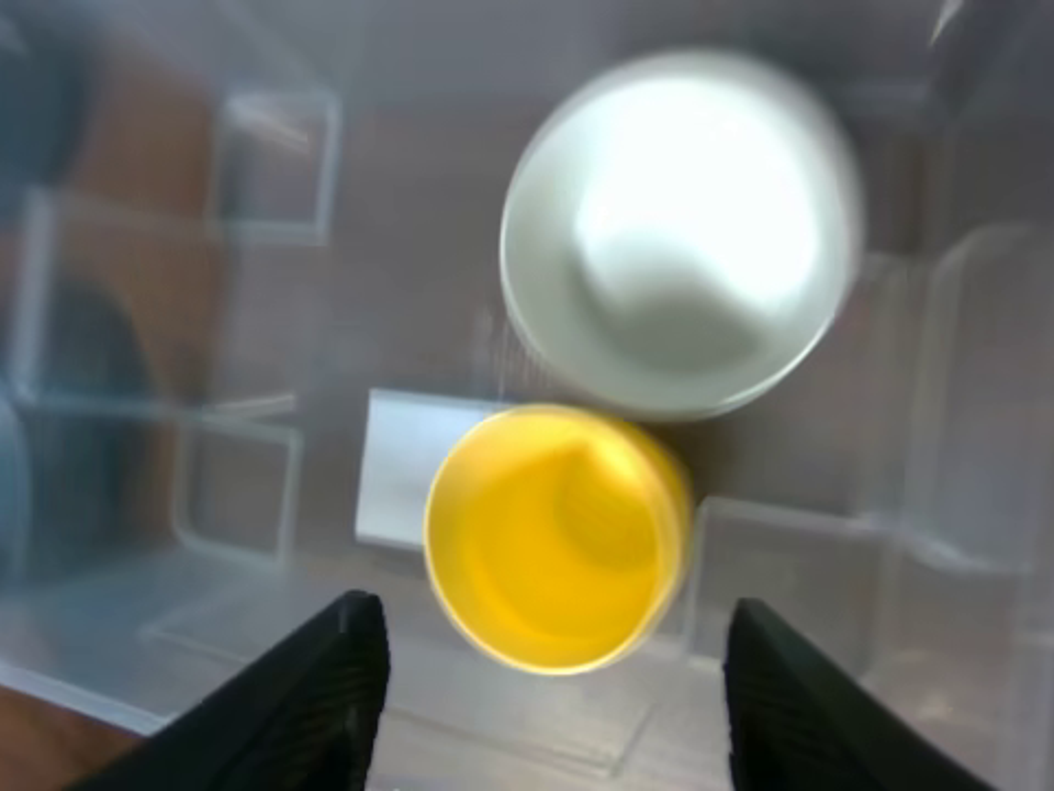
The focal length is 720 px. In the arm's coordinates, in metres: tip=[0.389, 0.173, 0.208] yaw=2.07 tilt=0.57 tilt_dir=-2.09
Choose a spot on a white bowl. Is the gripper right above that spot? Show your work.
White bowl: pixel (681, 229)
Going straight down, the gripper lands at: (714, 501)
Gap right in the image ≈ -0.006 m
Gap up in the image ≈ 0.102 m
Image right, in the arm's axes = (cos(yaw), sin(yaw)) = (cos(2.07), sin(2.07)) = (-0.479, 0.878)
Image up, in the arm's axes = (-sin(yaw), cos(yaw)) = (-0.878, -0.479)
Move = gap right × image right + gap up × image up = -0.006 × (-0.479, 0.878) + 0.102 × (-0.878, -0.479) = (-0.087, -0.054) m
Goal = tip + move = (0.389, 0.173) + (-0.087, -0.054) = (0.302, 0.119) m
Length of the move = √((-0.087)² + (-0.054)²) = 0.102 m
Lined up (within 0.02 m)? 0.102 ≥ 0.02, so no
